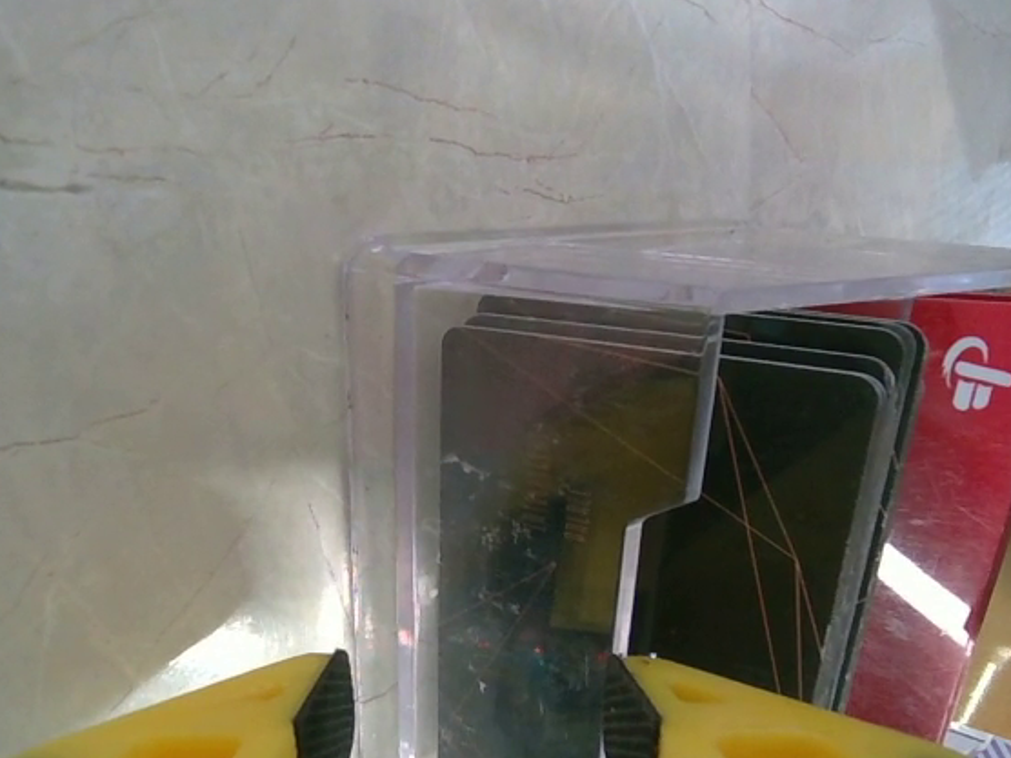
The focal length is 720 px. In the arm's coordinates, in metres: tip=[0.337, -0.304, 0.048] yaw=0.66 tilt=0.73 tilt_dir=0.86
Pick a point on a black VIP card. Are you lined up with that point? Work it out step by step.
Black VIP card: at (564, 429)
Where the gripper would land if lowered straight down: (357, 602)
Gap right in the picture ~ 0.017 m
Gap up in the picture ~ 0.032 m
Picture right, in the arm's axes = (cos(yaw), sin(yaw)) = (cos(0.66), sin(0.66)) = (0.790, 0.613)
Picture up, in the arm's axes = (-sin(yaw), cos(yaw)) = (-0.613, 0.790)
Move = gap right * picture right + gap up * picture up = 0.017 * (0.790, 0.613) + 0.032 * (-0.613, 0.790) = (-0.006, 0.036) m
New position = tip + move = (0.337, -0.304) + (-0.006, 0.036) = (0.331, -0.268) m
Length of the move = sqrt((-0.006)**2 + 0.036**2) = 0.036 m
Lined up (within 0.02 m)? 0.036 >= 0.02, so no
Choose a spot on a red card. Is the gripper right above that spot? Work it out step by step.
Red card: at (993, 366)
Where the gripper would land if lowered straight down: (357, 602)
Gap right in the picture ~ 0.066 m
Gap up in the picture ~ 0.038 m
Picture right, in the arm's axes = (cos(yaw), sin(yaw)) = (cos(0.66), sin(0.66)) = (0.790, 0.613)
Picture up, in the arm's axes = (-sin(yaw), cos(yaw)) = (-0.613, 0.790)
Move = gap right * picture right + gap up * picture up = 0.066 * (0.790, 0.613) + 0.038 * (-0.613, 0.790) = (0.029, 0.070) m
New position = tip + move = (0.337, -0.304) + (0.029, 0.070) = (0.366, -0.234) m
Length of the move = sqrt(0.029**2 + 0.070**2) = 0.076 m
Lined up (within 0.02 m)? 0.076 >= 0.02, so no
